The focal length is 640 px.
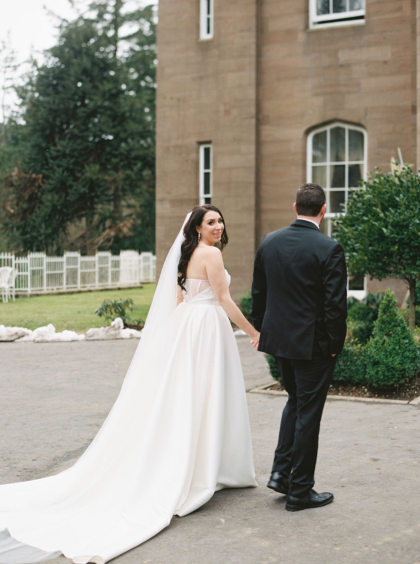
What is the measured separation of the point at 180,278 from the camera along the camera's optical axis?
4707mm

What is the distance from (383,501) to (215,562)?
1395 millimetres

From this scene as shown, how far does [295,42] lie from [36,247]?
17.8 metres

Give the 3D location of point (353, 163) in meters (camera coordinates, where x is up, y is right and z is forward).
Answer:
(2.69, 3.26, 14.45)

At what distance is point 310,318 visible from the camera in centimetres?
407

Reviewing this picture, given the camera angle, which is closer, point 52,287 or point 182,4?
point 182,4

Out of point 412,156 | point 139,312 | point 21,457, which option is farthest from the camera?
point 139,312

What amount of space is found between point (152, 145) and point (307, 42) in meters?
19.6

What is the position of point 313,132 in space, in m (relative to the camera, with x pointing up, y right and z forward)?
(3.45, 2.38, 14.69)

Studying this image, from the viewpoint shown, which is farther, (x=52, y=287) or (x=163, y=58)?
(x=52, y=287)

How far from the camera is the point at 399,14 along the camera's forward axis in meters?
13.6

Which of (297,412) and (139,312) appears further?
(139,312)

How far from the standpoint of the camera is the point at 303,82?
47.5 ft

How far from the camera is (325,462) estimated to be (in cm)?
506

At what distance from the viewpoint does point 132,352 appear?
11.5 meters

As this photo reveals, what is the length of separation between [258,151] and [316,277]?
449 inches

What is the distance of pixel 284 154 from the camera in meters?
14.8

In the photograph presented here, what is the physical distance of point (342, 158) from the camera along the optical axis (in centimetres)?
1455

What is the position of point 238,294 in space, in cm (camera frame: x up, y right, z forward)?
(-29, 69, 1509)

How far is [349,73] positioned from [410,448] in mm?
10679

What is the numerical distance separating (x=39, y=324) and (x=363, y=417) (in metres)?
10.3

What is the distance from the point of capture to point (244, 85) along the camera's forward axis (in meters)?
14.9

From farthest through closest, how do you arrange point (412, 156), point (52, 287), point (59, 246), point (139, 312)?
point (59, 246) > point (52, 287) > point (139, 312) > point (412, 156)
